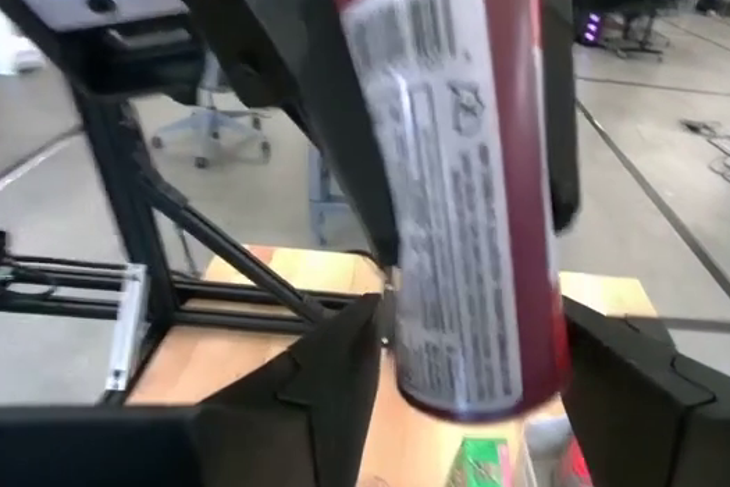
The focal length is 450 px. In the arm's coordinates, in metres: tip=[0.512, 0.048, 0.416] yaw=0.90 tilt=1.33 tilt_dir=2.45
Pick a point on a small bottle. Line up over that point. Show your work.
Small bottle: pixel (445, 45)
Going straight down, the gripper lands at: (470, 314)
Error right in the image ≈ -0.014 m
Error up in the image ≈ -0.013 m (as if seen from straight overhead; perspective puts the point's pixel above the landing spot)
Image right, in the arm's axes = (cos(yaw), sin(yaw)) = (cos(0.90), sin(0.90)) = (0.622, 0.783)
Image up, in the arm's axes = (-sin(yaw), cos(yaw)) = (-0.783, 0.622)
Move = error right * image right + error up * image up = -0.014 * (0.622, 0.783) + (-0.013) * (-0.783, 0.622) = (0.001, -0.019) m
Target = tip + move = (0.512, 0.048) + (0.001, -0.019) = (0.513, 0.029) m
Length of the move = sqrt(0.001^2 + (-0.019)^2) = 0.019 m
Lined up before the move (within 0.02 m)? 0.019 < 0.02, so yes
